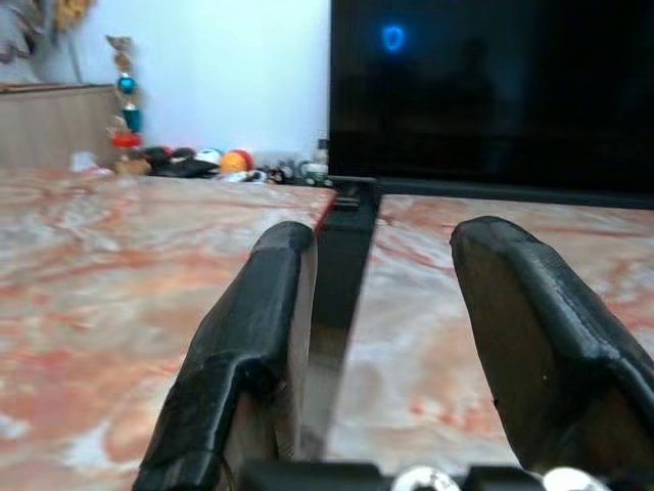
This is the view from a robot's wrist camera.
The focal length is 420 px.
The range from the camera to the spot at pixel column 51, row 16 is 144 cm.
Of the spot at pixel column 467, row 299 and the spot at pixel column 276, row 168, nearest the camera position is the spot at pixel column 467, row 299.
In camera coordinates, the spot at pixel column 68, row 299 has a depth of 48 cm.
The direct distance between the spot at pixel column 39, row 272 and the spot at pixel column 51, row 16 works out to 136 cm.
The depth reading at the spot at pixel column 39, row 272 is 54 cm.
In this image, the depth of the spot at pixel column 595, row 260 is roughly 59 cm.
